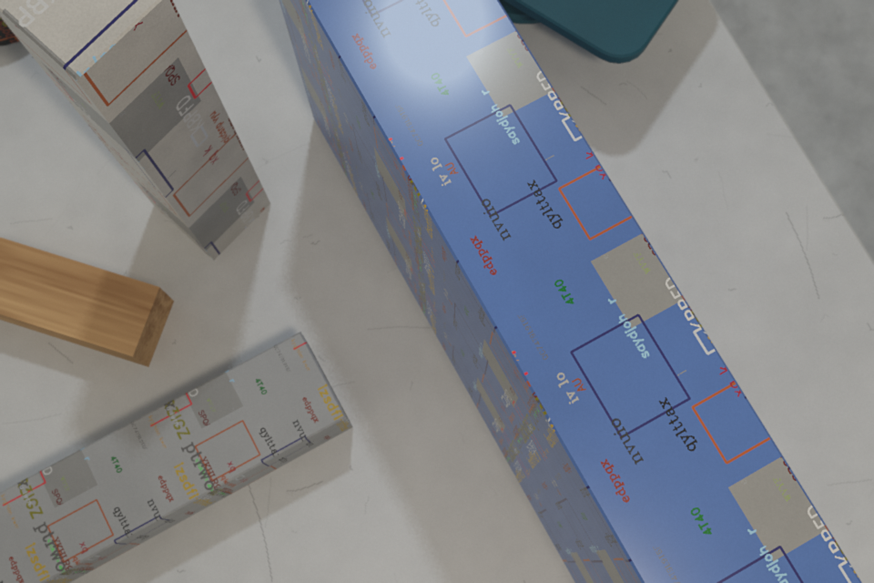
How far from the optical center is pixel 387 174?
0.400 m

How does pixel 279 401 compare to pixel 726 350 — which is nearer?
pixel 279 401

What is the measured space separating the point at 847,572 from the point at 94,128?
0.320 metres

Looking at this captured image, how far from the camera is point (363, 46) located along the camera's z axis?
0.367 m

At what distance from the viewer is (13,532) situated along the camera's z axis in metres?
0.476

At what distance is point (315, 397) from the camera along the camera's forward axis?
1.604ft

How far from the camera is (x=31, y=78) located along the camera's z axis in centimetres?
56.8

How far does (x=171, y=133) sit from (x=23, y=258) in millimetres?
144

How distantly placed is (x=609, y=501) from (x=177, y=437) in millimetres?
227

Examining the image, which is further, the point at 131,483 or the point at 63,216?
the point at 63,216

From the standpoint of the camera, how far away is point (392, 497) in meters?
0.516

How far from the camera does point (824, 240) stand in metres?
0.544

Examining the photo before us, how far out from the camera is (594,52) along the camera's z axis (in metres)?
0.506

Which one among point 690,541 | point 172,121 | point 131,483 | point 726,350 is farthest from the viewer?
point 726,350

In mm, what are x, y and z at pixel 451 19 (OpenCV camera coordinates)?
(5, -91, 369)

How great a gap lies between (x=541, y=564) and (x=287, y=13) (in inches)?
10.57

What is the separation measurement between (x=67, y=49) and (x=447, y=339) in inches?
8.45

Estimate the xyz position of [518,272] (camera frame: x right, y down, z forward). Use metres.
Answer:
(0.026, -0.006, 0.348)

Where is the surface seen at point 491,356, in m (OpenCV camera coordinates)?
(0.019, 0.023, 0.385)

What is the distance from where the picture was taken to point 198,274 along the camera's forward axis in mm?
542

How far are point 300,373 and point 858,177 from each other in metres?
1.175

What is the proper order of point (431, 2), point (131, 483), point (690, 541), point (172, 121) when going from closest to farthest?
point (690, 541)
point (431, 2)
point (172, 121)
point (131, 483)

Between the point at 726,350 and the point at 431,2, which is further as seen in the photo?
the point at 726,350
